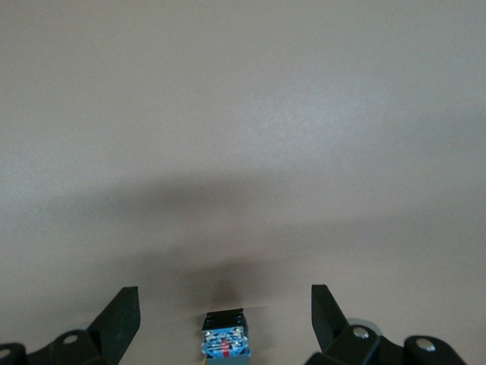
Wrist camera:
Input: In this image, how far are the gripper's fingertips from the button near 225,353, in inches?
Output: 3.7 in
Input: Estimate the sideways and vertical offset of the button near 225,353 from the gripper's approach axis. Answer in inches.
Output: left by 0.1 in; down by 3.0 in
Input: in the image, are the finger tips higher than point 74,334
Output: yes
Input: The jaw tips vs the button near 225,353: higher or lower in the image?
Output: higher
